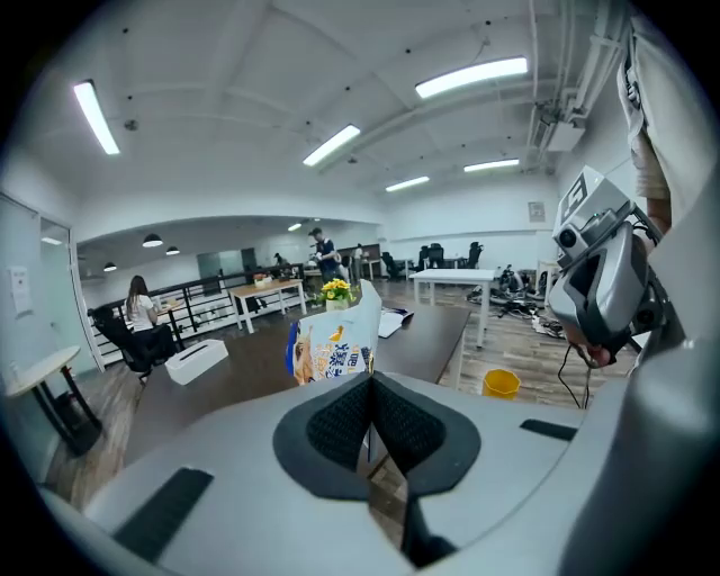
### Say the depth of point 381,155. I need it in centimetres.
367.0 cm

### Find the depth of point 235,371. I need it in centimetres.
44.7 cm

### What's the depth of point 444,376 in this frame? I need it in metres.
1.360 m

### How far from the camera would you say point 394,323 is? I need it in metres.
0.705 m

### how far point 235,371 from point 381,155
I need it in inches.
194.1 in

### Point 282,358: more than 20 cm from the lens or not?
yes

